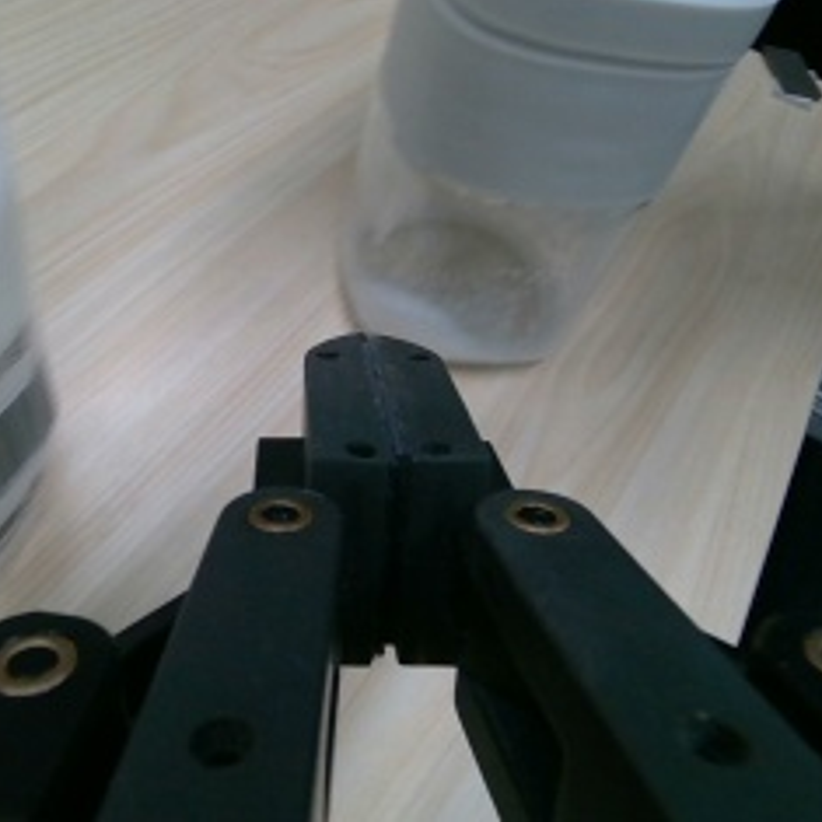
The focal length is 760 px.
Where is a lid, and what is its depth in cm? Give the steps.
Position in the image: (638, 22)
Edge pixels: (477, 22), (760, 22)
Apparent size = 760 - 477 = 283 px
Actual size ≈ 5.9 cm
Distance = focal length * actual size / apparent size = 760 * 5.9 / 283 = 15.8 cm
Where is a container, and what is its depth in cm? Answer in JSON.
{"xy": [547, 85], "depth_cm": 16.5}
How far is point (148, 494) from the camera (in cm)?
19.7
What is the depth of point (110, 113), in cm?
29.1
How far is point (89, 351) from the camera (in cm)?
22.1
